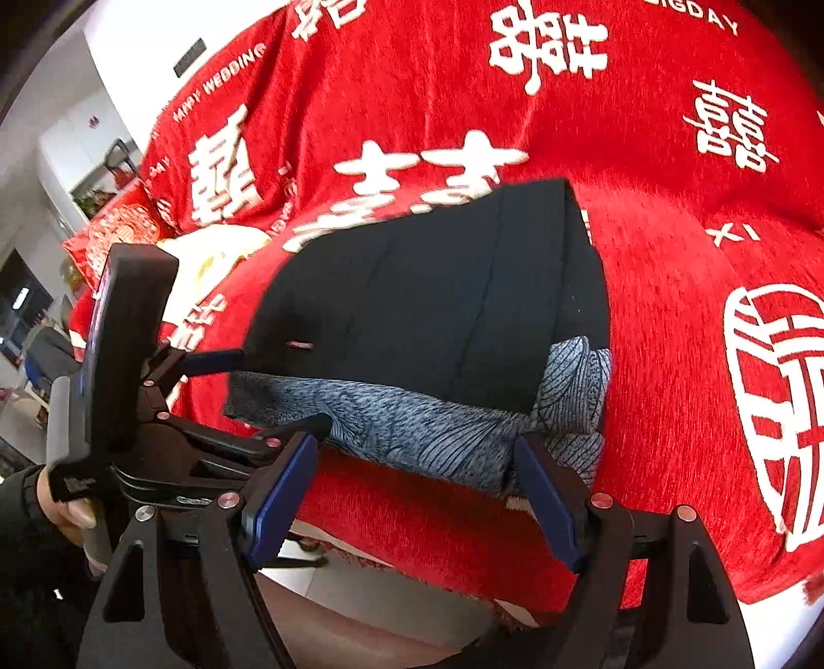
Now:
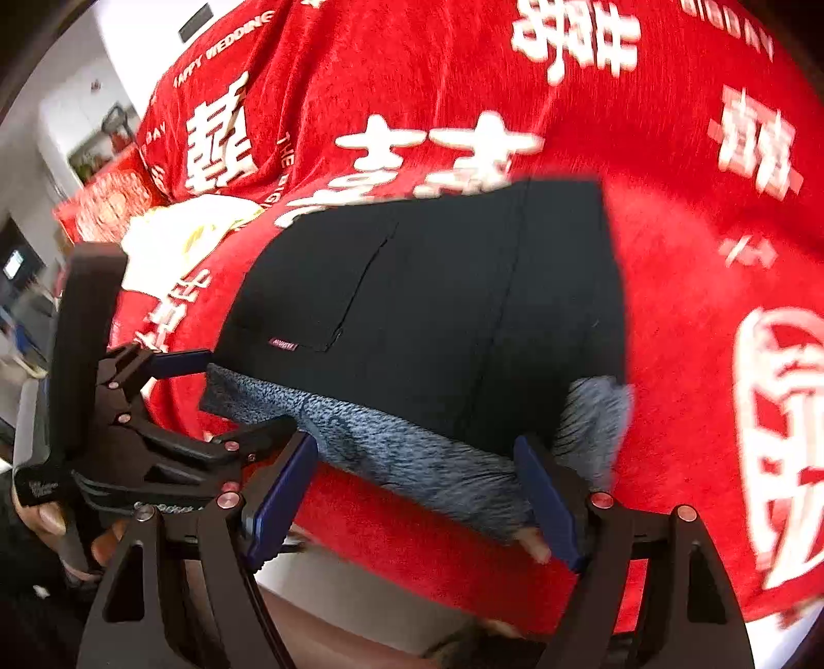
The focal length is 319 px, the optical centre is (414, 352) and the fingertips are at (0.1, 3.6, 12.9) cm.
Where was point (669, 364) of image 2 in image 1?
[653, 341]
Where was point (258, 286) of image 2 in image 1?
[273, 304]
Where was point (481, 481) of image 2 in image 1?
[466, 430]
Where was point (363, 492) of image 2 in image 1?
[374, 478]
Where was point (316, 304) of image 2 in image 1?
[325, 310]
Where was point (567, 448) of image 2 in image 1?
[550, 401]
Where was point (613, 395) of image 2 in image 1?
[592, 353]
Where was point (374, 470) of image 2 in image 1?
[379, 437]
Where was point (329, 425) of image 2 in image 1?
[339, 402]
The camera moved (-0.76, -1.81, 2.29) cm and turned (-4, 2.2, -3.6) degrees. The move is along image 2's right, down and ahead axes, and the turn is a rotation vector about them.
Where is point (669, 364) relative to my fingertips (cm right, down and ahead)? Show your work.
Match in image 1: (653, 341)
Lens distortion: too large to triangulate
Estimated depth ~ 16.1 cm
Right of the camera ~ 16.8 cm
Down from the camera ~ 0.8 cm
From the fingertips = (right, down, depth) - fingertips = (16.8, 0.8, 16.1) - (0.1, 3.6, 12.9) = (16.7, -2.8, 3.2) cm
Would closing now pinch that exact spot? no
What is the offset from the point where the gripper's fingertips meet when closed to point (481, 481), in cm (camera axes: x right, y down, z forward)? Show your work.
Match in image 1: (466, 430)
Lens distortion: too large to triangulate
Estimated depth ~ 12.2 cm
Right of the camera ~ 2.8 cm
Down from the camera ~ 5.4 cm
From the fingertips = (right, down, depth) - fingertips = (2.8, 5.4, 12.2) - (0.1, 3.6, 12.9) = (2.7, 1.8, -0.7) cm
Would closing now pinch that exact spot? maybe
